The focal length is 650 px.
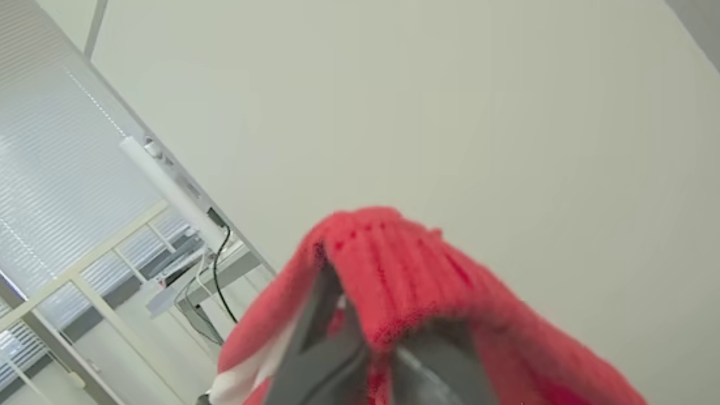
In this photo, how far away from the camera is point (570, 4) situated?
1.995 feet

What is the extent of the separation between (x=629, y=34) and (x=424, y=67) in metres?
0.253

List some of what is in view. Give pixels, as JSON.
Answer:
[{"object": "ribbed red waistband", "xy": [400, 278]}]

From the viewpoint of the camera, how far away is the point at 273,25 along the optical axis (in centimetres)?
89.4

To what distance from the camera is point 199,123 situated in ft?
3.792

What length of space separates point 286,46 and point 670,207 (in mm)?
539

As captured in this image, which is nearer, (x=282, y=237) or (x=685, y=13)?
(x=685, y=13)

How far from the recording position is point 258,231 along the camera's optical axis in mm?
1220

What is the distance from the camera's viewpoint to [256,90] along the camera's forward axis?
3.339 ft

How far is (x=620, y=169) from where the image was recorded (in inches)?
26.99

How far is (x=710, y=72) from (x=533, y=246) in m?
0.335

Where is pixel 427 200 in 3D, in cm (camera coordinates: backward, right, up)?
(-91.3, 9.6, 0.3)

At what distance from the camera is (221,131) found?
1.126m

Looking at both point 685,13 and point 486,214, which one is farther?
point 486,214

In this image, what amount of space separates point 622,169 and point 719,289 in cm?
16.9

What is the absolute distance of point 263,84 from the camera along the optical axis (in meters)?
0.995

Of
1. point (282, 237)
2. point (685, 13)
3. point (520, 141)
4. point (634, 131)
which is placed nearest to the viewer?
point (685, 13)

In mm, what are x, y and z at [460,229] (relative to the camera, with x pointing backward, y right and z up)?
(-903, 141, -37)
